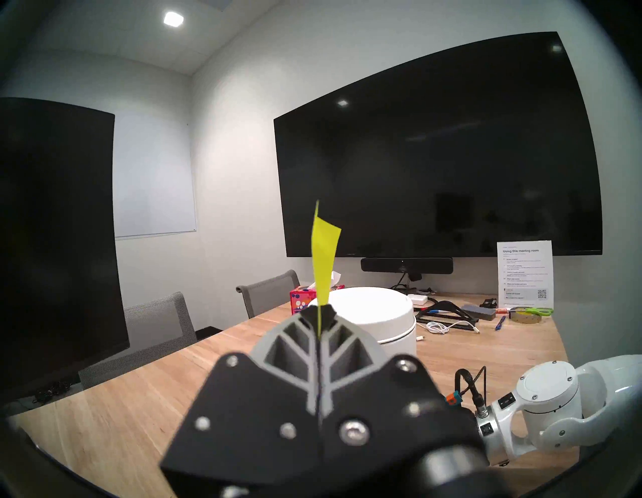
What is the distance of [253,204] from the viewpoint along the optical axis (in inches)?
79.77

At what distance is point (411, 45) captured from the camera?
114.6 cm

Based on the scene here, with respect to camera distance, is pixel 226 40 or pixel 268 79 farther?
pixel 226 40

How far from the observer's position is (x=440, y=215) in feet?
3.551

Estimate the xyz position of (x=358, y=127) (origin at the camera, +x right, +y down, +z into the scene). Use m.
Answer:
(0.211, -0.639, 1.263)

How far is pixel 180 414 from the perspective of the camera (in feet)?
1.586

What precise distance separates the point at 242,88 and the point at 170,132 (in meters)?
1.017

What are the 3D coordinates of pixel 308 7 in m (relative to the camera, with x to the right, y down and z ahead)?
(-0.076, -1.749, 1.493)

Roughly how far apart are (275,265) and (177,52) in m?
2.399

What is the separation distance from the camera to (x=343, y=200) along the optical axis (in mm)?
1372

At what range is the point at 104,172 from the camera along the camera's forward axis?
296mm

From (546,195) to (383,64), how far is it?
1071 mm

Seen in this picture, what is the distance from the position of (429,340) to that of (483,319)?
277mm

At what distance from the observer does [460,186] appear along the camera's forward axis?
101.5cm

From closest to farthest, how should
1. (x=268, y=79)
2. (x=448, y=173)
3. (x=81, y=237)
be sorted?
(x=81, y=237) < (x=448, y=173) < (x=268, y=79)

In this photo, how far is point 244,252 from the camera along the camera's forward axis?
217.8cm

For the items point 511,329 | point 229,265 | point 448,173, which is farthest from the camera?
point 229,265

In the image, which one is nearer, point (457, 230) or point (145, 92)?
point (457, 230)

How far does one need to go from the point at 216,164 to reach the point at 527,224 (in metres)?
2.422

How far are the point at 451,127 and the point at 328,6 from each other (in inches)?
51.34

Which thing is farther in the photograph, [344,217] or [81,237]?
[344,217]

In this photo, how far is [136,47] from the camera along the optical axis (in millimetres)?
1811

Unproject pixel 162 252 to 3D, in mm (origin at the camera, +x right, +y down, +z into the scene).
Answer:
(-1577, 47, 2325)
